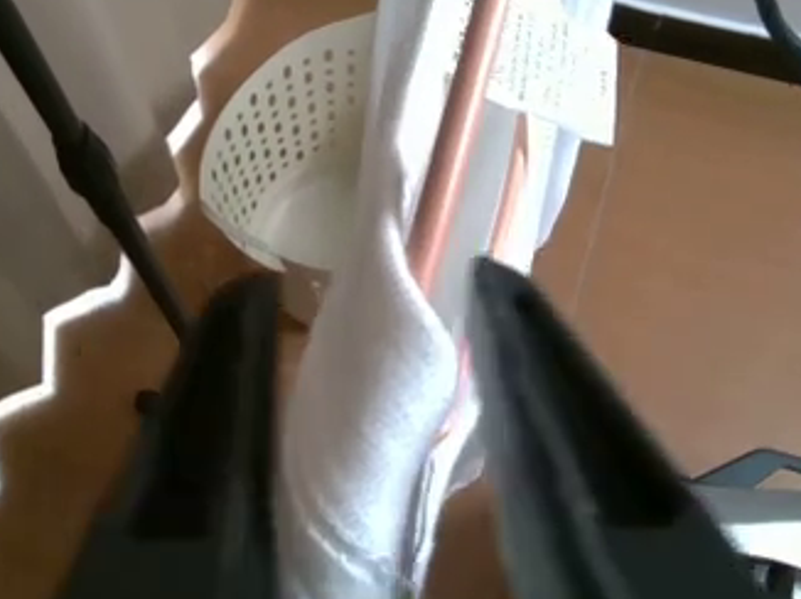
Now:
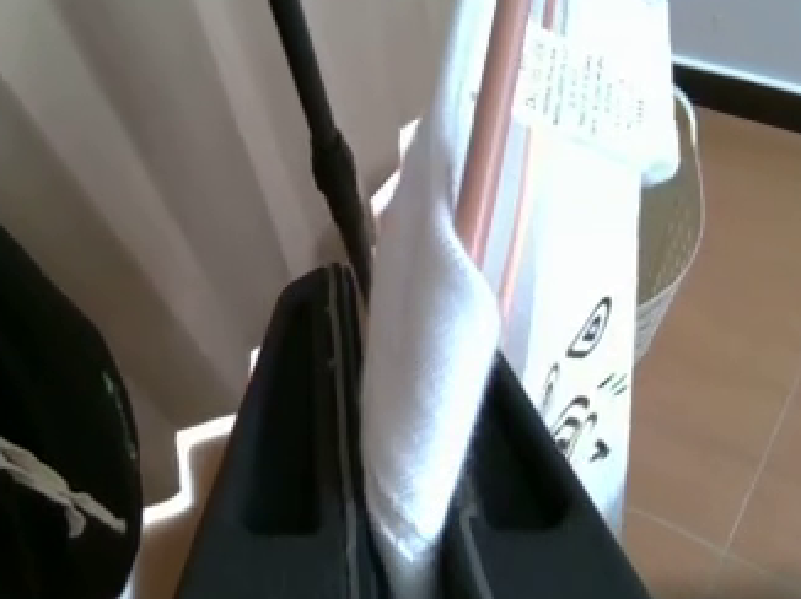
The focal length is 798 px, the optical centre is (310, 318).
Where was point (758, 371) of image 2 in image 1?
[547, 274]
